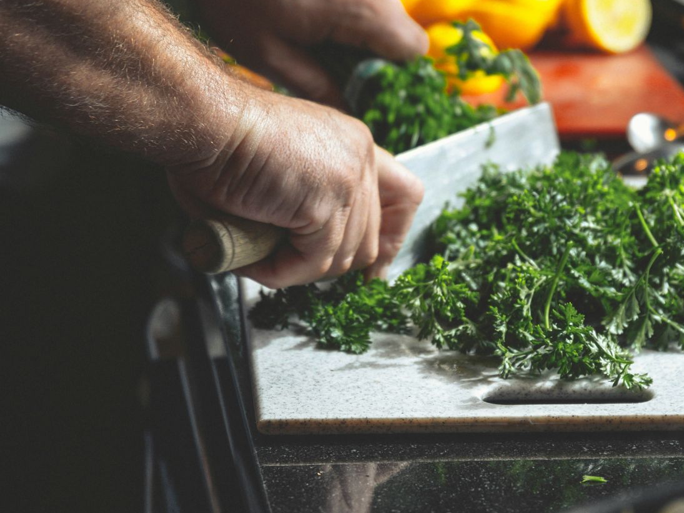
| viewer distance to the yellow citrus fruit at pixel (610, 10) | 118.8 cm |
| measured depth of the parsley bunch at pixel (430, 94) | 86.2 cm |
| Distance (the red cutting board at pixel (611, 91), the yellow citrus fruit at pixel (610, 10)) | 11.1 cm |
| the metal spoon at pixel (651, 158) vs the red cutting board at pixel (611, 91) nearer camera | The metal spoon |
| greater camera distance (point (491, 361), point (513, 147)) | Point (513, 147) |
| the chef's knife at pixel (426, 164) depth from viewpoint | 82.9 cm |
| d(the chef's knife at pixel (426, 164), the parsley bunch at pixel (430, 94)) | 5.7 cm |
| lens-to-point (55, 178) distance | 138.4 cm |
